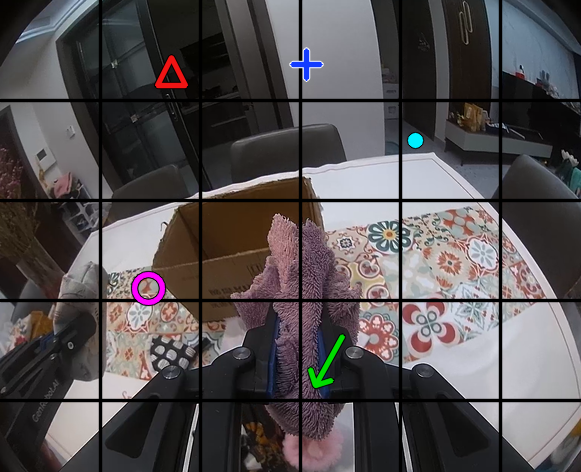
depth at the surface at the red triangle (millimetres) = 2592
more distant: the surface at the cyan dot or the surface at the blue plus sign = surface at the cyan dot
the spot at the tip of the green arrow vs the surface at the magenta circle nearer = spot at the tip of the green arrow
